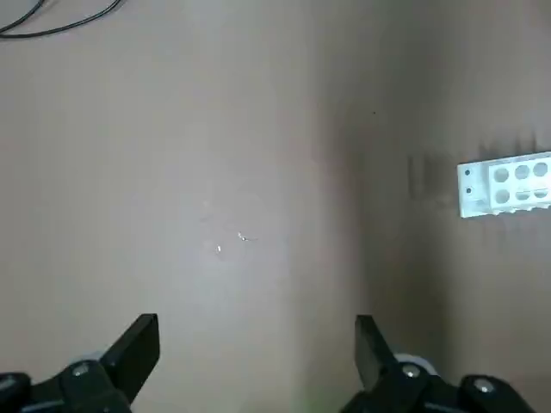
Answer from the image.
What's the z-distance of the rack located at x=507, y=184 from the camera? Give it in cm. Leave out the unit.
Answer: 52.1
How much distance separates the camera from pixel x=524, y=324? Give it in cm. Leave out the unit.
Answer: 65.9
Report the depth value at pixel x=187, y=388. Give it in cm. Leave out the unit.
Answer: 68.3
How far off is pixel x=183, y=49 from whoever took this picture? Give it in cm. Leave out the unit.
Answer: 58.6
